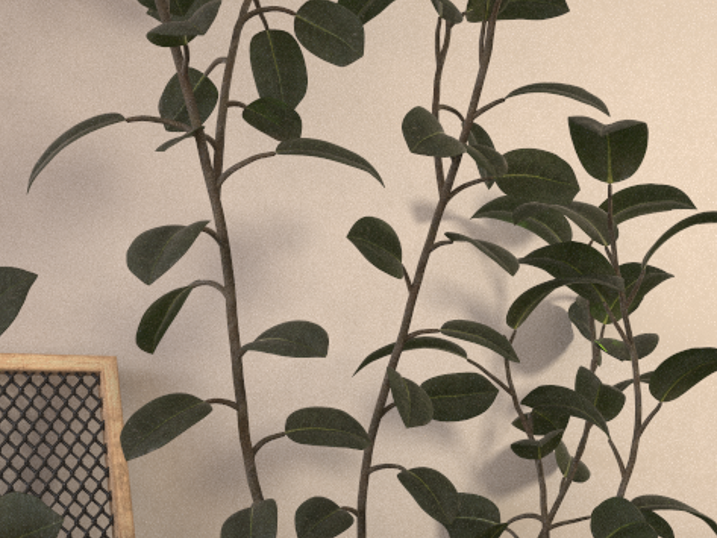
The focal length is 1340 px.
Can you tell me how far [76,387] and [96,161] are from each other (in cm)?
43

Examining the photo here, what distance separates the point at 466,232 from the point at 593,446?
560mm

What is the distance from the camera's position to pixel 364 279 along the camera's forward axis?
271 cm

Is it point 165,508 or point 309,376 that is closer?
point 165,508

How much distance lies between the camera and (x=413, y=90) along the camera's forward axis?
2.85 m

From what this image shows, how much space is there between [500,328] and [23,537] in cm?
143

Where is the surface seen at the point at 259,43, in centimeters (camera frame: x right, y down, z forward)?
(-15, -35, 213)

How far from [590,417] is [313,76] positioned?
0.90 meters

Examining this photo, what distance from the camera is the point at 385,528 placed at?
263cm

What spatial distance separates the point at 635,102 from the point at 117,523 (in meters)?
1.66

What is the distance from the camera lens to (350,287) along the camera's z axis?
2688 mm

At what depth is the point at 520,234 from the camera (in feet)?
9.65

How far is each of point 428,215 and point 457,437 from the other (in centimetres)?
47

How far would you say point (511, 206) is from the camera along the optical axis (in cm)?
278

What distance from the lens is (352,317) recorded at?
2.68m

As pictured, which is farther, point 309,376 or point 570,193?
point 309,376

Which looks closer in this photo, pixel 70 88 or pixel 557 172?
pixel 557 172

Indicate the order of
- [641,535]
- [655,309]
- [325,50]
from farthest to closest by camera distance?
[655,309] → [641,535] → [325,50]

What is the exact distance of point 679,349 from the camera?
313 centimetres

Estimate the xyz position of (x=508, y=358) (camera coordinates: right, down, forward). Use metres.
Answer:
(0.24, 0.15, 2.17)

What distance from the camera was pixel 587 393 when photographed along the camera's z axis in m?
2.63

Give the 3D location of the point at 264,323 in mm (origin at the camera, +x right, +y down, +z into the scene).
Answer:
(-178, 105, 2574)

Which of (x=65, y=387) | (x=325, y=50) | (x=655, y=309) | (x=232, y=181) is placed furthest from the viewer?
(x=655, y=309)
